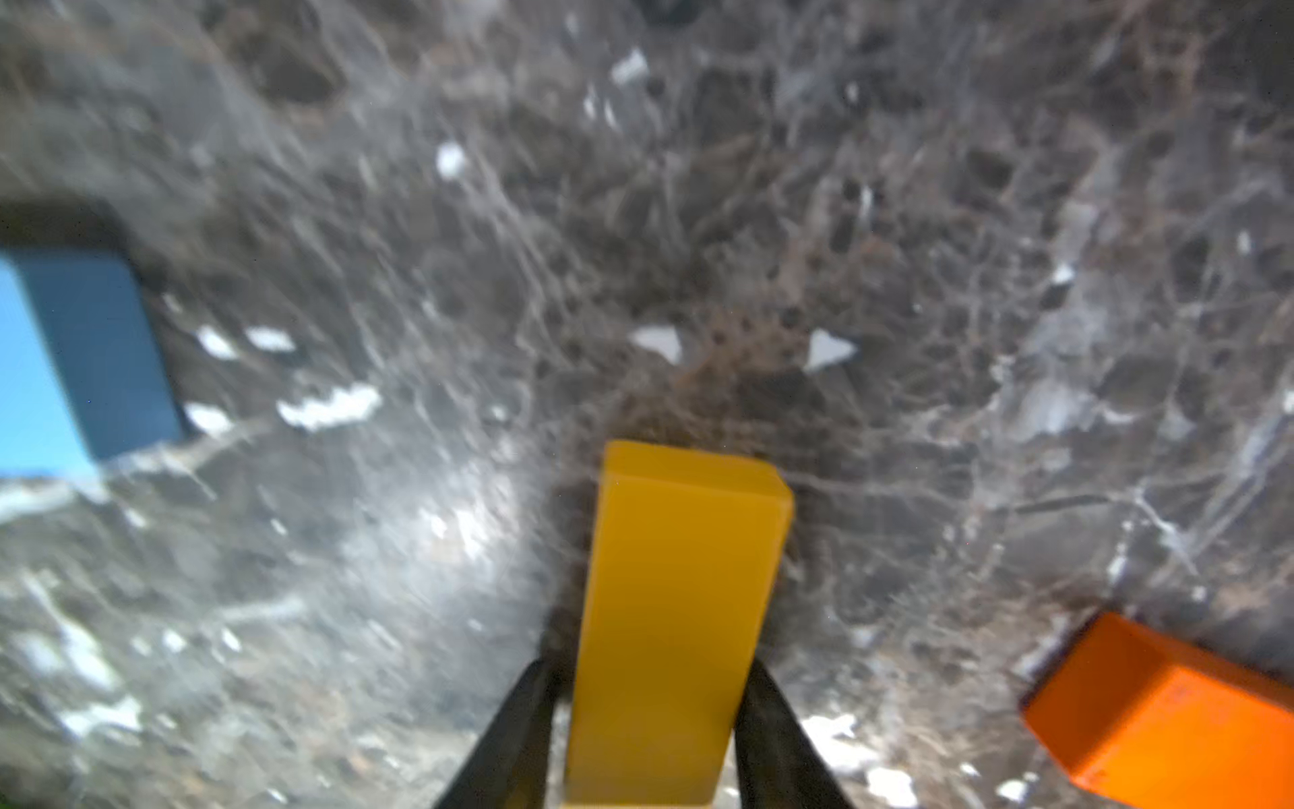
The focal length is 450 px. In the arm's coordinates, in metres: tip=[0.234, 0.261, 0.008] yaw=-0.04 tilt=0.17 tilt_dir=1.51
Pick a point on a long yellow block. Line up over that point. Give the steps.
Long yellow block: at (685, 669)
Where the gripper would land: (643, 672)
Gap right in the picture ≈ 0.007 m
Gap up in the picture ≈ 0.017 m
Picture right, in the arm's axes = (cos(yaw), sin(yaw)) = (cos(-0.04), sin(-0.04)) = (0.999, -0.040)
Picture up, in the arm's axes = (-sin(yaw), cos(yaw)) = (0.040, 0.999)
Move = gap right × picture right + gap up × picture up = 0.007 × (0.999, -0.040) + 0.017 × (0.040, 0.999) = (0.008, 0.017) m
Goal = tip + move = (0.234, 0.261) + (0.008, 0.017) = (0.242, 0.278) m
Length of the move = √(0.008² + 0.017²) = 0.019 m
Lined up already (within 0.02 m)? 0.019 < 0.02, so yes
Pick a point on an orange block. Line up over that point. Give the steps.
Orange block: at (1166, 729)
Where the gripper would land: (643, 672)
Gap right in the picture ≈ 0.096 m
Gap up in the picture ≈ 0.002 m
Picture right, in the arm's axes = (cos(yaw), sin(yaw)) = (cos(-0.04), sin(-0.04)) = (0.999, -0.040)
Picture up, in the arm's axes = (-sin(yaw), cos(yaw)) = (0.040, 0.999)
Move = gap right × picture right + gap up × picture up = 0.096 × (0.999, -0.040) + 0.002 × (0.040, 0.999) = (0.096, -0.002) m
Goal = tip + move = (0.234, 0.261) + (0.096, -0.002) = (0.330, 0.259) m
Length of the move = √(0.096² + (-0.002)²) = 0.096 m
Lined up already (within 0.02 m)? 0.096 ≥ 0.02, so no
